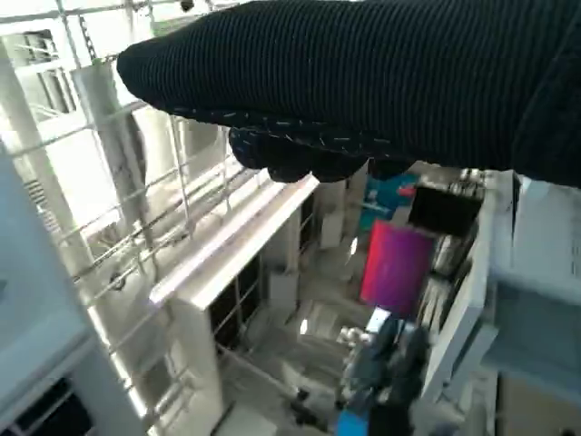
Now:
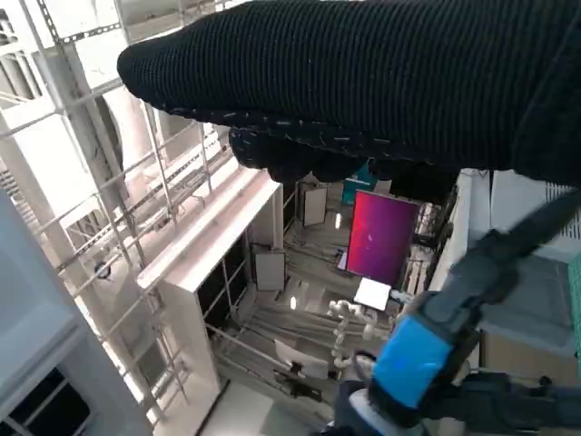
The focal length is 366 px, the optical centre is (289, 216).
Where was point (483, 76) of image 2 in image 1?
on the gripper
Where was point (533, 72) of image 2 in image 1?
on the gripper
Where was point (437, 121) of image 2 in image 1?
on the gripper
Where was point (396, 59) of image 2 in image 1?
on the gripper
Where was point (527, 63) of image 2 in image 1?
on the gripper
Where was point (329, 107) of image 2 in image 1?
on the gripper
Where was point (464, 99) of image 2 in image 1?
on the gripper
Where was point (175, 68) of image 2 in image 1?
on the gripper
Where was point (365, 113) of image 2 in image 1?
on the gripper
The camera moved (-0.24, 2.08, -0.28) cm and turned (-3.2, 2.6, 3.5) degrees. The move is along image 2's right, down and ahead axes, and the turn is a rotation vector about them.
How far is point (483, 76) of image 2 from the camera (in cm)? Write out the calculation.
Same point in image 1: it moves with the camera, so can't triangulate
Estimated depth ≈ 5.8 cm
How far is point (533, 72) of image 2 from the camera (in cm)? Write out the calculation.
Same point in image 1: it moves with the camera, so can't triangulate
Estimated depth ≈ 5.5 cm
